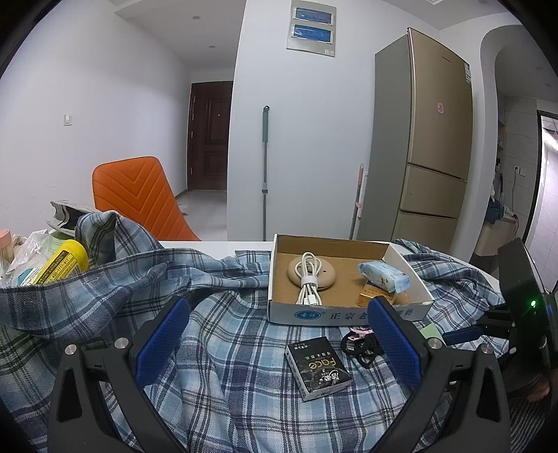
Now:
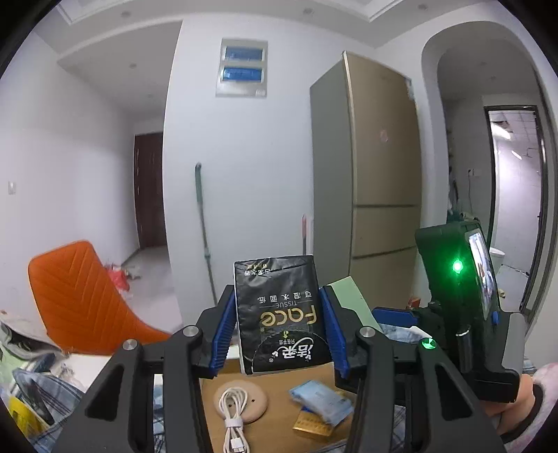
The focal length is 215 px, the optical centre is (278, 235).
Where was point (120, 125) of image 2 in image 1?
[178, 73]
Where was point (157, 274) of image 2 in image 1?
[203, 213]
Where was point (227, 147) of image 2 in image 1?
[295, 95]
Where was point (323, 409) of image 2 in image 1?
[389, 274]
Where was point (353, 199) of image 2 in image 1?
[407, 156]
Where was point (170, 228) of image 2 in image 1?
[232, 161]
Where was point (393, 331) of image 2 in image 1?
[436, 255]
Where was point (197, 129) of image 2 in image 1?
[268, 76]
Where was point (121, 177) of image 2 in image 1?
[177, 120]
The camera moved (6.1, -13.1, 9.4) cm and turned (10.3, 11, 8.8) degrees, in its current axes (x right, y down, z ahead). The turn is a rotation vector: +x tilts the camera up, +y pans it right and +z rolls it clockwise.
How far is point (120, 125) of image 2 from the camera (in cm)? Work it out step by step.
In image 1: (178, 73)
Lens distortion: too large to triangulate
Depth: about 235.1 cm
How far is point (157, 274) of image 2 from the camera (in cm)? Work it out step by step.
In image 1: (203, 213)
Lens distortion: too large to triangulate
Depth: about 250.3 cm
